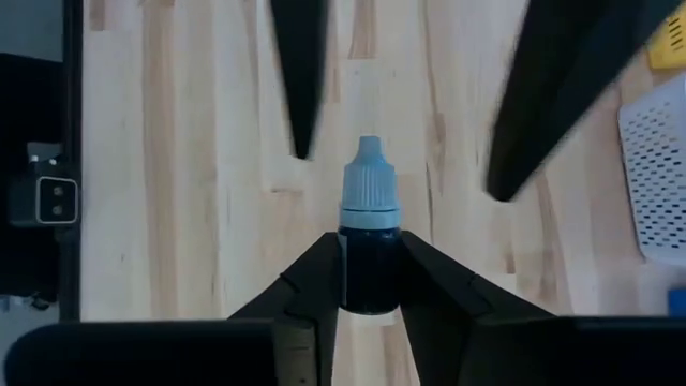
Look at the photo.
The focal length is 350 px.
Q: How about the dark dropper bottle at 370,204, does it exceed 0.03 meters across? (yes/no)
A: No.
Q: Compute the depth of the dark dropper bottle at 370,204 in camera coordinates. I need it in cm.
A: 9.3 centimeters.
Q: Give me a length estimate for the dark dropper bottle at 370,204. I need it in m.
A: It's about 0.049 meters long.
